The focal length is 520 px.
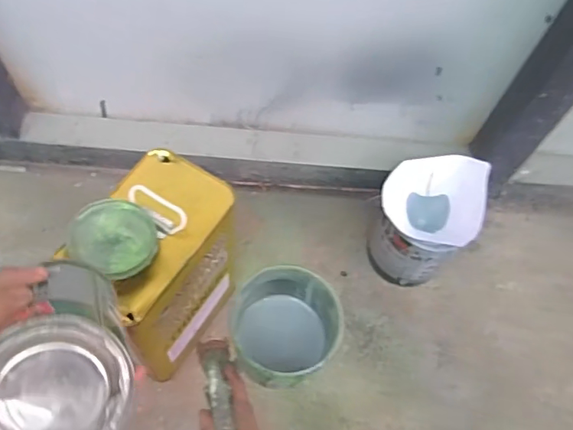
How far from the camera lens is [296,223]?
30.23 inches

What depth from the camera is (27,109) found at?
0.67m

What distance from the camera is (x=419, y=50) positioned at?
60.4cm

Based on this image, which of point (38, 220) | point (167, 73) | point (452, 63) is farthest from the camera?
point (38, 220)

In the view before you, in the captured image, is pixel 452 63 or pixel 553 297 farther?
pixel 553 297

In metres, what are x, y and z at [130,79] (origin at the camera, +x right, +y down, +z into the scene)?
(-0.200, -0.173, 0.659)

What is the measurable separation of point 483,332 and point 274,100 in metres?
0.43

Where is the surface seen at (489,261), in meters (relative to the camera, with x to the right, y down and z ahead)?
(0.301, 0.069, 0.789)

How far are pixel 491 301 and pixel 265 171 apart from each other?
37.7 cm

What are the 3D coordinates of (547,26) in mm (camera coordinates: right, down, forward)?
(257, -186, 527)

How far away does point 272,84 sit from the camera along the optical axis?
654 mm

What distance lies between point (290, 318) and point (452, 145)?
38.3 centimetres

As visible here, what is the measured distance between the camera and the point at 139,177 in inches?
20.00

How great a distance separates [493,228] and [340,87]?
13.39 inches

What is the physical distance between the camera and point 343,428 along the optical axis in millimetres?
659

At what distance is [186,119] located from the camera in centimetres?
69.3

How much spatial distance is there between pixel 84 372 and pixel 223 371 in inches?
8.67

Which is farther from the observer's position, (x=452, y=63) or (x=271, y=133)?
(x=271, y=133)

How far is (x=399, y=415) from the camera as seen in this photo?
666mm

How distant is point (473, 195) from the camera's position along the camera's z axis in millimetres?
644

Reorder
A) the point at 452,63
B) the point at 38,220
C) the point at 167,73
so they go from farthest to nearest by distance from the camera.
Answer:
the point at 38,220
the point at 167,73
the point at 452,63

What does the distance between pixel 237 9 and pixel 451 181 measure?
0.34m

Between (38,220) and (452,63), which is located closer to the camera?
(452,63)
